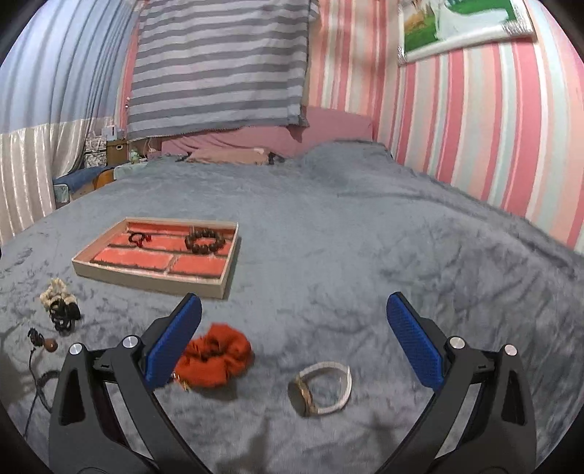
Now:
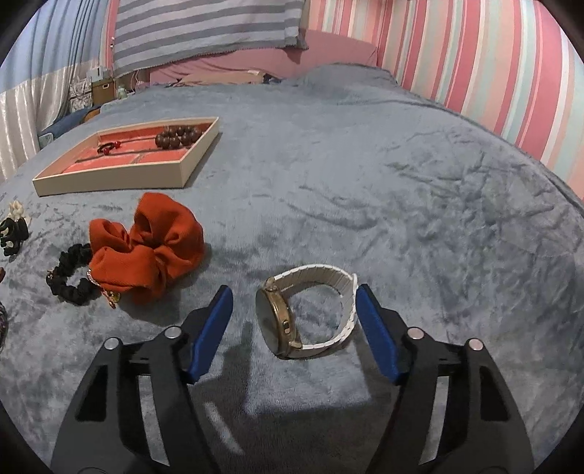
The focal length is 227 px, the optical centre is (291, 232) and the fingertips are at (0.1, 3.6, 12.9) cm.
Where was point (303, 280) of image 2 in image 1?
[315, 373]
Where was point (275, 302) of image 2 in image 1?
[302, 388]
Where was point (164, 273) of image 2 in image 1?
[227, 371]
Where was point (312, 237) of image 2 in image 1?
[320, 343]
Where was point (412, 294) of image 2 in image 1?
[389, 375]
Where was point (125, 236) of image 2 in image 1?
[195, 346]
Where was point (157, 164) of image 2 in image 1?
[201, 283]
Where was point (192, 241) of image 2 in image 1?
[245, 352]
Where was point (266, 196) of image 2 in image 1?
[287, 311]
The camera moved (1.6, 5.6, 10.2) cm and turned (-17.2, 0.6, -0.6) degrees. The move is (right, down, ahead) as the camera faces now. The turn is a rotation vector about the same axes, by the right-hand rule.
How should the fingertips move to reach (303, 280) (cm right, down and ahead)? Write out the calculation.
Same point in image 1: (315, 373)
Lens distortion: too large to triangulate
Depth ≈ 16.4 cm
Right of the camera = (x − centre x) × depth / focal length = (303 − 291) × 16.4 / 227 = 0.9 cm
Down from the camera = (y − centre y) × depth / focal length = (280 − 232) × 16.4 / 227 = 3.5 cm
From the fingertips = (right, down, depth) − fingertips = (0.9, 3.5, 16.4) − (0.1, 3.6, 12.9) = (0.8, -0.1, 3.5) cm
Is that point where the fingertips would close? no
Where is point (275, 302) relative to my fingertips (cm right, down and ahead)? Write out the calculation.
Same point in image 1: (302, 388)
Lens distortion: too large to triangulate
Depth ≈ 12.1 cm
Right of the camera ≈ -0.9 cm
Down from the camera ≈ 3.9 cm
From the fingertips = (right, down, depth) − fingertips = (-0.9, 3.9, 12.1) − (0.1, 3.6, 12.9) = (-1.0, 0.3, -0.8) cm
Is that point where the fingertips would close? yes
